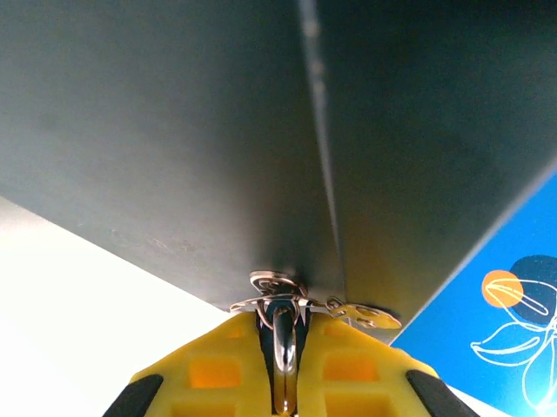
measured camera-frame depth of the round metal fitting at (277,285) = 8 cm
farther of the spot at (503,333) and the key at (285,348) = the spot at (503,333)
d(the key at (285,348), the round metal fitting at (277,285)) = 2 cm
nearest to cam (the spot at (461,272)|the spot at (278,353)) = the spot at (278,353)
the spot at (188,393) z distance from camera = 6 cm
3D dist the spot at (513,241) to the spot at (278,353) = 63 cm
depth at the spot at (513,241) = 56 cm
